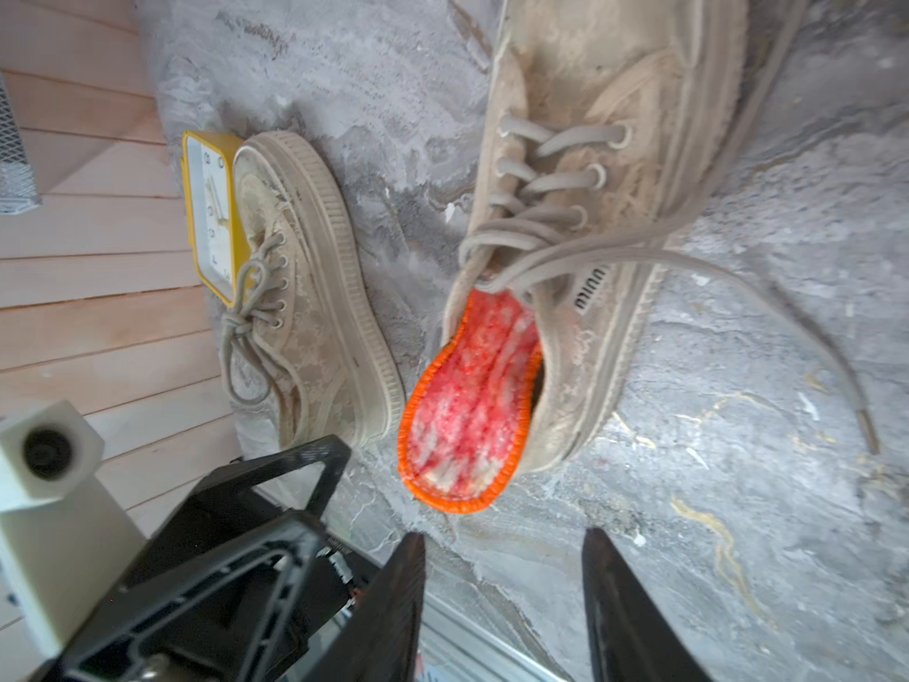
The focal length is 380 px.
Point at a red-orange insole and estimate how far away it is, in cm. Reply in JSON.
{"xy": [470, 406], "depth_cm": 16.3}
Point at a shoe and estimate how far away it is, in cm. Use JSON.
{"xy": [299, 325], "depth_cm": 28.2}
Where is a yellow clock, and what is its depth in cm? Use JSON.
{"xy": [216, 235], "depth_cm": 37.8}
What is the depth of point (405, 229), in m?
0.284
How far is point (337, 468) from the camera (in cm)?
19.7
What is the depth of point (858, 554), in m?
0.170
